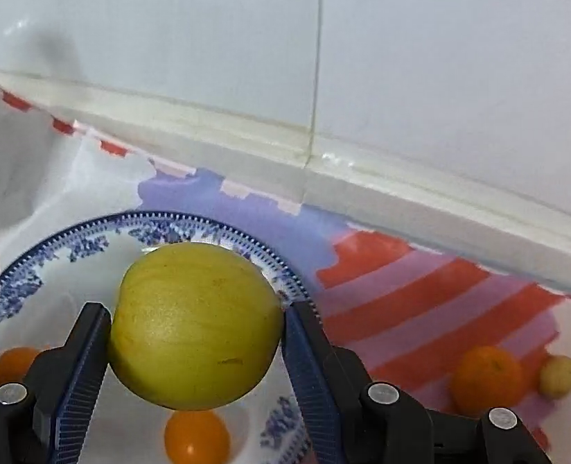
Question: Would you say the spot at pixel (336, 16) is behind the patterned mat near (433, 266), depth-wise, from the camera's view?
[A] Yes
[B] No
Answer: B

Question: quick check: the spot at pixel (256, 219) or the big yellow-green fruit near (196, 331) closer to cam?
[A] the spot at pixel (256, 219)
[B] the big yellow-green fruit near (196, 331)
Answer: B

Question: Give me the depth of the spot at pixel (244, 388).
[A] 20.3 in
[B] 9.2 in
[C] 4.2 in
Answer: C

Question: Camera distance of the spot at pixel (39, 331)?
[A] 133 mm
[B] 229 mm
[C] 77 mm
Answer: B

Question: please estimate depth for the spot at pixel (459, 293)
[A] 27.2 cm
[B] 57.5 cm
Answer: A

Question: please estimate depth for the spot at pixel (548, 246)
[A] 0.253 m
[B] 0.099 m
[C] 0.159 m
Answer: A

